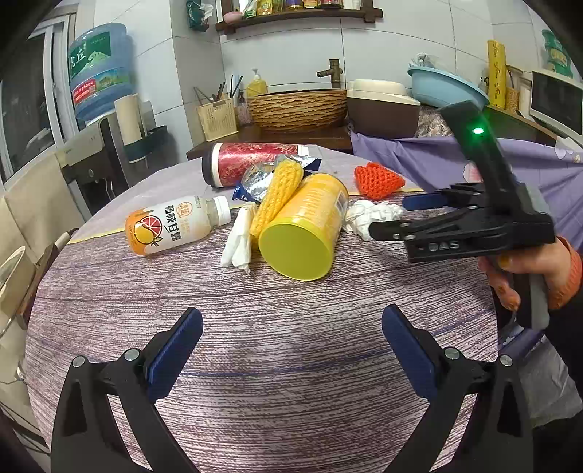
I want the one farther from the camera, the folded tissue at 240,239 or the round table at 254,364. The folded tissue, by depth.
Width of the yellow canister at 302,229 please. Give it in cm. Somewhere near 6 cm.
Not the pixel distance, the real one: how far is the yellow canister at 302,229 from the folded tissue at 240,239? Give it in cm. approx 6 cm
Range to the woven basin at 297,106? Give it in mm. 590 mm, roughly.
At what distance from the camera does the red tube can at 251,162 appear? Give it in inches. It's about 13 in away.
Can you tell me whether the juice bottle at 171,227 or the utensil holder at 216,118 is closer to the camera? The juice bottle is closest.
